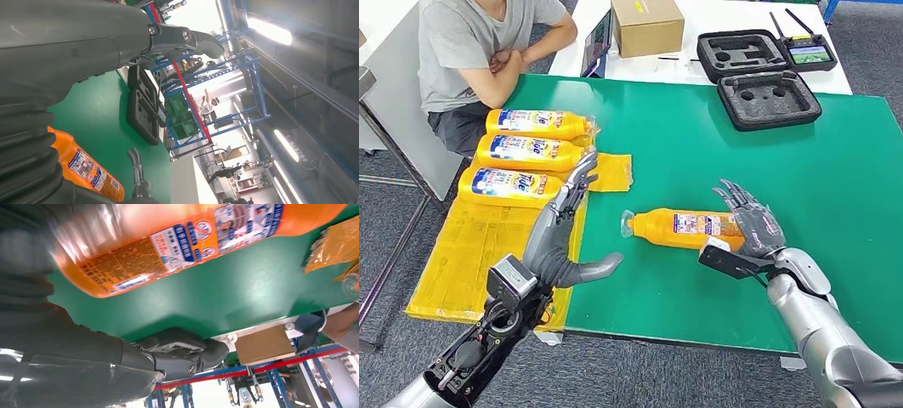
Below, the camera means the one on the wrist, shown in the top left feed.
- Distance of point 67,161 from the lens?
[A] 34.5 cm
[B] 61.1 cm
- A
